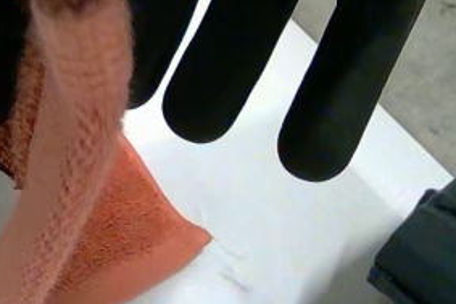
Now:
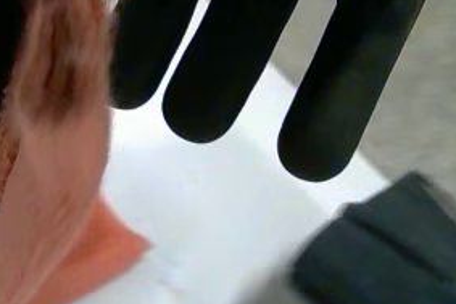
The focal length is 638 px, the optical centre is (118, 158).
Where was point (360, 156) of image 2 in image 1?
[416, 144]
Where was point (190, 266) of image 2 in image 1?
[254, 259]
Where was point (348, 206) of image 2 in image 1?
[434, 193]
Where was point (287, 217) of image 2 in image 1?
[350, 208]
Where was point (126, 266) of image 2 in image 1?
[186, 260]
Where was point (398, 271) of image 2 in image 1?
out of view
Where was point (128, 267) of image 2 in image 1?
[188, 262]
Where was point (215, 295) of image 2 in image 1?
[281, 290]
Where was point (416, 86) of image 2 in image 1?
out of view
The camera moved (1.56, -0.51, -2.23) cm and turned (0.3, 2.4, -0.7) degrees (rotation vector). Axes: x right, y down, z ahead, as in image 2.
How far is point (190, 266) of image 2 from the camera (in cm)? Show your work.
Match in image 1: (254, 259)
Lens distortion: small
Without the rotation = (254, 259) rotated by (-0.3, -2.4, 0.7) degrees = (225, 263)
Shift in x = 225 - 190 = 35 px
Pixels from centre = 225 - 118 = 107 px
Depth = (focal length · move right - pixels from centre · move ahead) / shift = (638 · 1.56 - 107 · (-2.23)) / 35 = (995.28 - (-238.61)) / 35 = 1233.89 / 35 = 35.3 cm
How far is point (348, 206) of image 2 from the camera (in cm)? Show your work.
Match in image 1: (434, 193)
Lens distortion: small
Without the rotation = (434, 193) rotated by (-0.3, -2.4, 0.7) degrees = (401, 199)
Shift in x = 401 - 348 = 53 px
Pixels from centre = 401 - 118 = 283 px
Depth = (focal length · move right - pixels from centre · move ahead) / shift = (638 · 1.56 - 283 · (-2.23)) / 53 = (995.28 - (-631.09)) / 53 = 1626.37 / 53 = 30.7 cm
